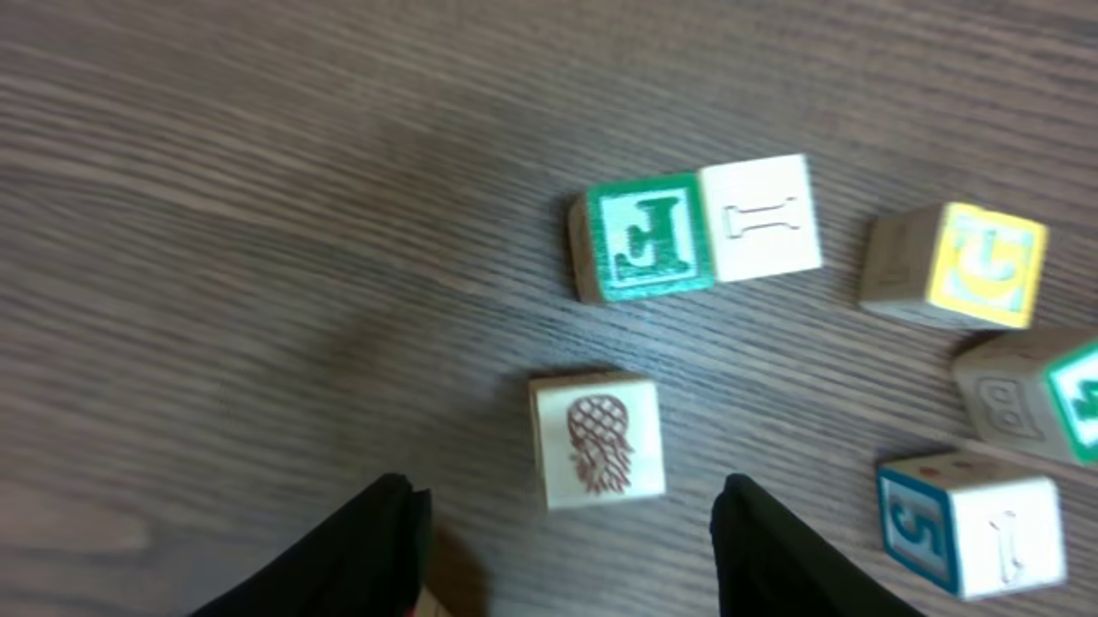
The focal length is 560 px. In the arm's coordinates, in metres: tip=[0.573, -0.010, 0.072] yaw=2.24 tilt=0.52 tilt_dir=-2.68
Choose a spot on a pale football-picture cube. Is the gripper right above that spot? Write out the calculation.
Pale football-picture cube: at (592, 410)
Going straight down, the gripper lands at: (520, 435)
Gap right in the image ≈ 0.016 m
Gap up in the image ≈ 0.010 m
Image right, in the arm's axes = (cos(yaw), sin(yaw)) = (cos(2.24), sin(2.24)) = (-0.620, 0.784)
Image up, in the arm's axes = (-sin(yaw), cos(yaw)) = (-0.784, -0.620)
Move = gap right × image right + gap up × image up = 0.016 × (-0.620, 0.784) + 0.010 × (-0.784, -0.620) = (-0.018, 0.006) m
New position = tip + move = (0.573, -0.010) + (-0.018, 0.006) = (0.555, -0.004) m
Distance to move = √((-0.018)² + 0.006²) = 0.019 m
Lined up (within 0.02 m)? 0.019 < 0.02, so yes
